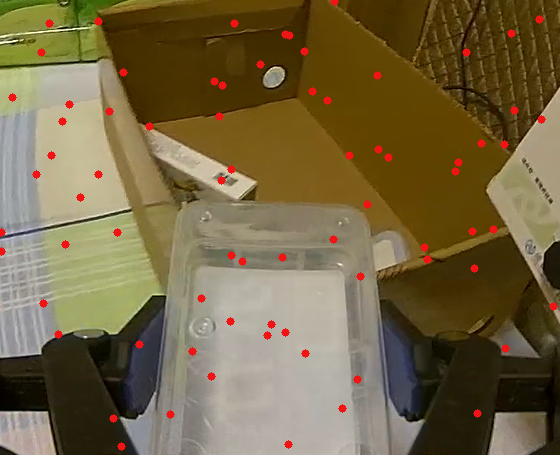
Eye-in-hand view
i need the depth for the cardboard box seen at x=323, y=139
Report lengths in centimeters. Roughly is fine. Approx. 54 cm.
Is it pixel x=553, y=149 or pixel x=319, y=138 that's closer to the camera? Pixel x=553, y=149.
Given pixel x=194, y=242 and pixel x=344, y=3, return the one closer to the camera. Pixel x=194, y=242.
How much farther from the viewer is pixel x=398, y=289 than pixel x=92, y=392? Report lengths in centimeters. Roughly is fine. Approx. 19 cm.
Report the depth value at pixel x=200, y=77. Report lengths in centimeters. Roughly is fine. Approx. 52 cm.
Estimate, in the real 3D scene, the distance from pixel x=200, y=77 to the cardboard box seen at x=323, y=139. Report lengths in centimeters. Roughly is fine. Approx. 13 cm.
